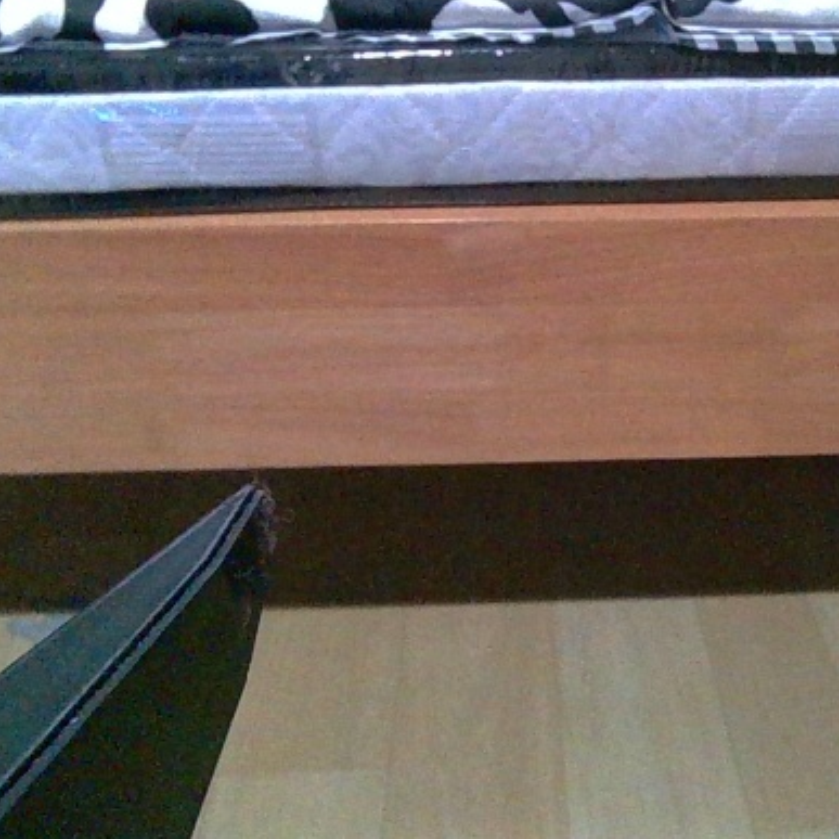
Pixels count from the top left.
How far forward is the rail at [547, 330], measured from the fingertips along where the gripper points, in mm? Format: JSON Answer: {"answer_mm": 348}
